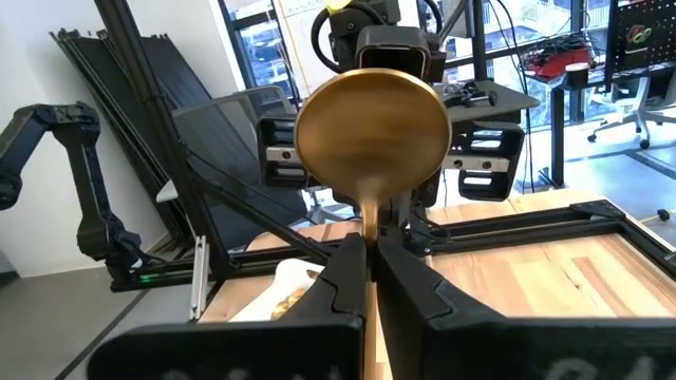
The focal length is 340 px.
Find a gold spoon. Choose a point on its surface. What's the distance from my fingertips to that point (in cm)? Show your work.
Where the fingertips would meet: at (377, 248), depth: about 10.9 cm
Gold spoon: at (372, 122), depth: about 9.6 cm
Forward = object depth - fingertip depth = 9.6 - 10.9 = -1.3 cm
Right of the fingertips: about -0.3 cm
Down from the fingertips: about -3.7 cm
Total distance = sqrt(forward^2 + right^2 + down^2) = sqrt((-1.3)^2 + (-0.3)^2 + (-3.7)^2) = 3.9 cm
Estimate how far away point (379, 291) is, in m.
0.092
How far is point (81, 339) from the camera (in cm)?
197.6
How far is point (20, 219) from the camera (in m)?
2.696
